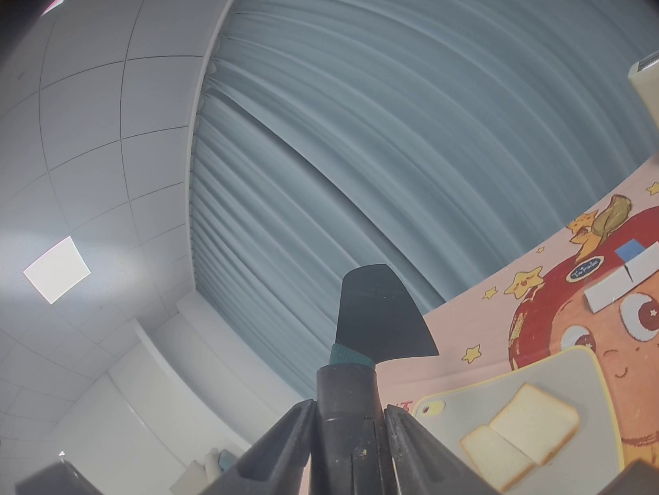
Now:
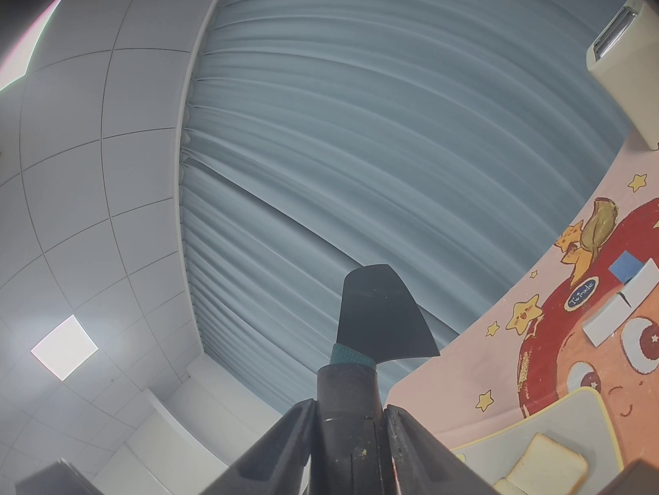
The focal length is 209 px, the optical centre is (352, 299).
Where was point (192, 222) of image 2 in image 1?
[203, 152]
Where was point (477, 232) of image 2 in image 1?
[491, 210]
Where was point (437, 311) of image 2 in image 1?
[435, 280]
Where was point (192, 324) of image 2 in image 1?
[187, 260]
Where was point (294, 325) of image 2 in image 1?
[290, 271]
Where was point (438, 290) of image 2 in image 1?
[440, 260]
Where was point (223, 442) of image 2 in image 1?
[202, 380]
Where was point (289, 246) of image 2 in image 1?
[300, 188]
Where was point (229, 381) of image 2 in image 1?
[217, 321]
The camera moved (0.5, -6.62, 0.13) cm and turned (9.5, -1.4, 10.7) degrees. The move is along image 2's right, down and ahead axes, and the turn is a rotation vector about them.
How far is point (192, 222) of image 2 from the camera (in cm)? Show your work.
In image 1: (203, 152)
Lens distortion: too large to triangulate
Depth ≈ 146.9 cm
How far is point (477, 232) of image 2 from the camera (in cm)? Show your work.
In image 1: (491, 210)
Lens distortion: too large to triangulate
Depth ≈ 75.4 cm
